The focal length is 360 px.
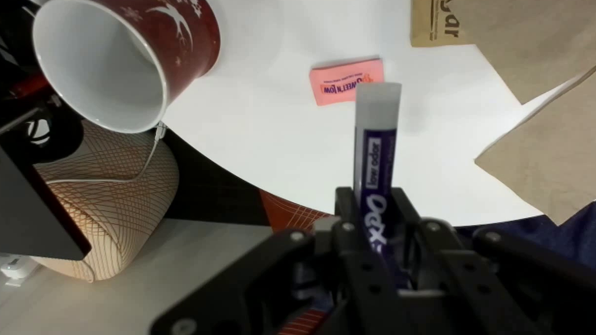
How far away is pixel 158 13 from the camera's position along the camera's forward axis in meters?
0.237

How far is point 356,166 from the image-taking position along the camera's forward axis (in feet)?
0.519

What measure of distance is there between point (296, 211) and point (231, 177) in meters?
0.667

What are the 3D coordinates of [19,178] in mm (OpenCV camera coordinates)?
(-295, 11, 387)

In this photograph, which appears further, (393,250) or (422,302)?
(393,250)

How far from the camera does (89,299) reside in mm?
1293

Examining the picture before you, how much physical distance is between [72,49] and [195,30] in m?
0.089

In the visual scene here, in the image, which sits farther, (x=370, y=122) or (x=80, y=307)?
(x=80, y=307)

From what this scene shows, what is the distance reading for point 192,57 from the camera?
26.4 cm

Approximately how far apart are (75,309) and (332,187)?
4.215 ft

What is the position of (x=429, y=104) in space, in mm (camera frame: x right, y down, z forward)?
(111, -53, 302)

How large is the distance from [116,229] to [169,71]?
3.596ft

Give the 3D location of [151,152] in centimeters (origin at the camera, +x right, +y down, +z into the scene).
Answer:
(-52.2, -5.3, 129.7)

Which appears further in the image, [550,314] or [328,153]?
[328,153]

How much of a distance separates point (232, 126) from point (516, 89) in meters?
0.248

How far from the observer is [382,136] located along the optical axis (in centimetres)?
15.0

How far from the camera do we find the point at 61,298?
130.7cm

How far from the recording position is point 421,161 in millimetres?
340

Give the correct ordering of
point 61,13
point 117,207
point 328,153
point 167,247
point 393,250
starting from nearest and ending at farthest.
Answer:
point 393,250 → point 61,13 → point 328,153 → point 117,207 → point 167,247

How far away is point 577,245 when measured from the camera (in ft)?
2.083

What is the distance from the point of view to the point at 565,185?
32.4 centimetres

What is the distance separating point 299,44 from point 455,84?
129 millimetres

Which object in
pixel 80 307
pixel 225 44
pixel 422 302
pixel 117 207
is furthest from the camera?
pixel 80 307
